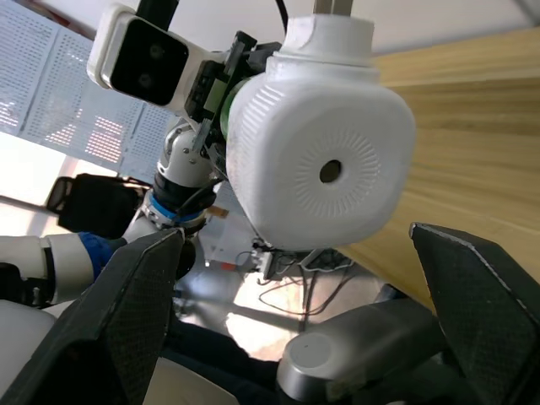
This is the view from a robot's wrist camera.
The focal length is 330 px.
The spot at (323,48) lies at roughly 0.084m from the camera.
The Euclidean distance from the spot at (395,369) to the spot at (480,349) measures 0.428m.
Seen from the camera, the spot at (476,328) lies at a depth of 0.072m.
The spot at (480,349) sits 0.071m from the camera.
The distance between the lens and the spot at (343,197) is 0.097m.
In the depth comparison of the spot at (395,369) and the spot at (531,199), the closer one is the spot at (531,199).
